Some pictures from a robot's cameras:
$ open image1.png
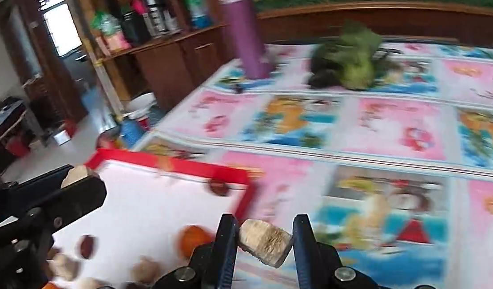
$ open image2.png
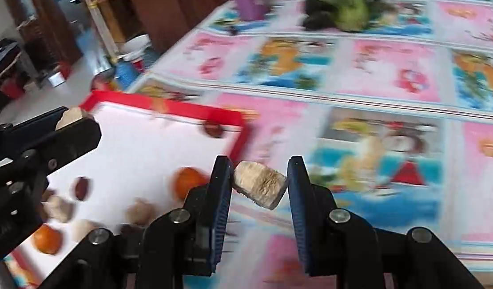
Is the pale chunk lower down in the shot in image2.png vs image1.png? No.
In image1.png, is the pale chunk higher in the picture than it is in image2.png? No.
